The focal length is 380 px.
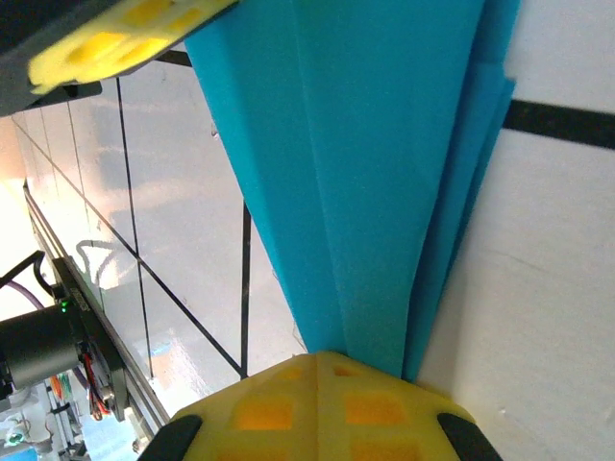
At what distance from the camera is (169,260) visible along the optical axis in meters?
0.164

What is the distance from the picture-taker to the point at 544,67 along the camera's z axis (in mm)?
47

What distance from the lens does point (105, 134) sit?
0.631ft

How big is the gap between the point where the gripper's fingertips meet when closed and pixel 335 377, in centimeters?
1.8

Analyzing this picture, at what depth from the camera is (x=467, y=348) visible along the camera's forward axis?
0.213 feet

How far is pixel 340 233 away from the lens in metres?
0.078

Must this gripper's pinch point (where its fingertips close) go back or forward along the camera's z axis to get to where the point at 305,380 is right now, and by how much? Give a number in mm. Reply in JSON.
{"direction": "back", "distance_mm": 18}

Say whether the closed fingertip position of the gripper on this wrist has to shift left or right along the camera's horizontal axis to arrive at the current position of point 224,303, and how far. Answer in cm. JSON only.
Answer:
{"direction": "left", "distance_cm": 3.1}

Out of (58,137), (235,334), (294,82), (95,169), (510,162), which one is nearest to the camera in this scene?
(510,162)

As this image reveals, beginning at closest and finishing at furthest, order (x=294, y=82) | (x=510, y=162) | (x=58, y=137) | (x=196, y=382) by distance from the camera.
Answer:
(x=510, y=162)
(x=294, y=82)
(x=196, y=382)
(x=58, y=137)

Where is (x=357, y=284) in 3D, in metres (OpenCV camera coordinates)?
(0.011, 0.010, 0.079)

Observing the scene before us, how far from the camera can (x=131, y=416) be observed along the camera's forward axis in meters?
0.316

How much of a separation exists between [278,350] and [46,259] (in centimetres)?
55.1

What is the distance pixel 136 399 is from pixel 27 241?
17.61 inches

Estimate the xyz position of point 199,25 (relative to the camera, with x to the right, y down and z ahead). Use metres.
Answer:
(-0.022, -0.042, 0.076)

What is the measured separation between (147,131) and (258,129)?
0.081 m

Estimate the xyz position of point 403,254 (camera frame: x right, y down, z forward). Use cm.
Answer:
(1.7, 0.4, 6.9)

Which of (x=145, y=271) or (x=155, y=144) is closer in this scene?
(x=155, y=144)

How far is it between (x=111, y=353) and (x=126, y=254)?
5.23 inches

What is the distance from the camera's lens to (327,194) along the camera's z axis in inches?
3.09

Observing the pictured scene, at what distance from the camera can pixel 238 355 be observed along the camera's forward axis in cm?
13.4

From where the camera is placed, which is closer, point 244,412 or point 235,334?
point 244,412

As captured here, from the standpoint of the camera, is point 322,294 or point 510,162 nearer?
point 510,162

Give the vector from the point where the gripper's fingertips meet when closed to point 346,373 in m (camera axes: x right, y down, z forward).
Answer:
(0.006, -0.005, -0.014)

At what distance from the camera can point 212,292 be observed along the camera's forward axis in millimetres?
138

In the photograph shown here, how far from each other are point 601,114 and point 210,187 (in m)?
0.100

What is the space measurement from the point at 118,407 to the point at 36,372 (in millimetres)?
79
